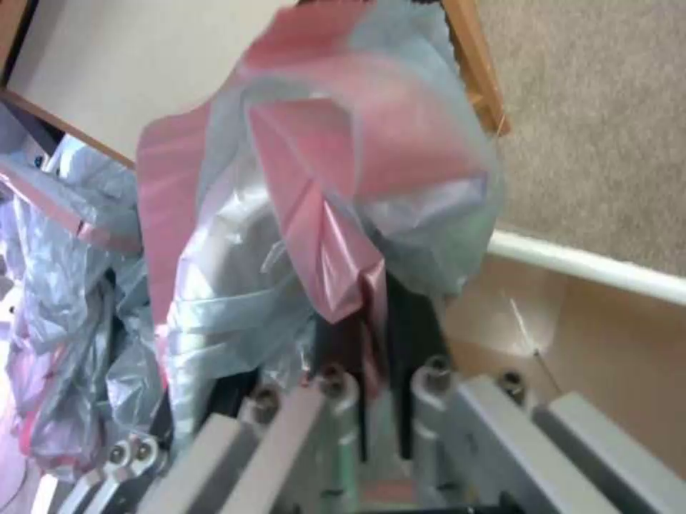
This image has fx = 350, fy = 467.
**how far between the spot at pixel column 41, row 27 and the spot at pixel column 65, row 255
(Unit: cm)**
52.4 centimetres

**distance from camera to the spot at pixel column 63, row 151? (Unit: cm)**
115.4 centimetres

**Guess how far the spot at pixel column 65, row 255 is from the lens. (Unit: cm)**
70.7 centimetres

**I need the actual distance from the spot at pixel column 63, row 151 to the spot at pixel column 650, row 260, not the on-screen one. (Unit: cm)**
151.2 centimetres

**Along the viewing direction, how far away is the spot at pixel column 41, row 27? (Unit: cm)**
30.7 centimetres

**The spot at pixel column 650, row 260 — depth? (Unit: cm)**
34.6 centimetres

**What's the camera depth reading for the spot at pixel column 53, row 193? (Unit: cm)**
67.6 centimetres

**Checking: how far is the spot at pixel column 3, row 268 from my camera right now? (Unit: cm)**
85.2 centimetres

